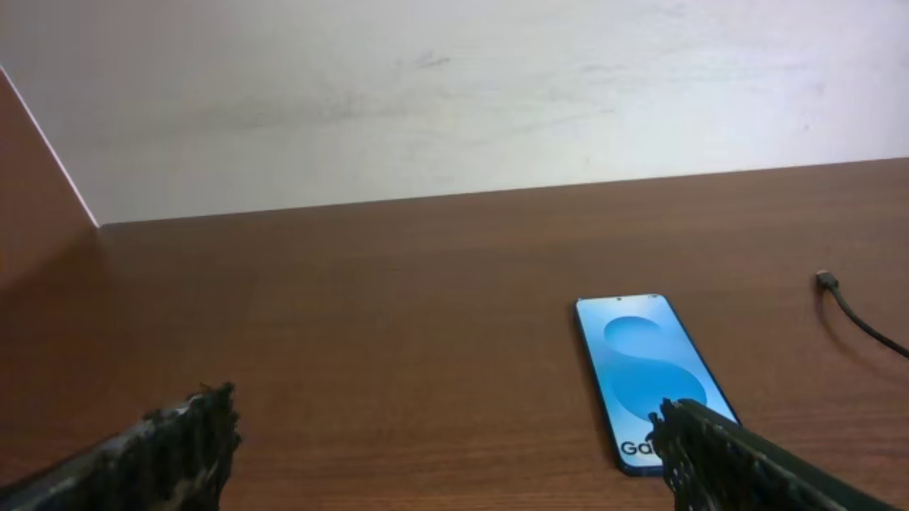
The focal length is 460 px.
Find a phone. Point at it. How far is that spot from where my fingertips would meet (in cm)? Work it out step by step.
Where the fingertips would meet: at (450, 419), depth: about 9.5 cm
Phone: at (651, 369), depth: about 31.4 cm
Forward = object depth - fingertip depth = 31.4 - 9.5 = 21.9 cm
Right of the fingertips: about 13.5 cm
Down from the fingertips: about 4.4 cm
Total distance = sqrt(forward^2 + right^2 + down^2) = sqrt(21.9^2 + 13.5^2 + 4.4^2) = 26.1 cm
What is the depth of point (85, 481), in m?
0.062
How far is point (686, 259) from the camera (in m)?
0.439
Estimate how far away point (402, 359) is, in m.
0.362
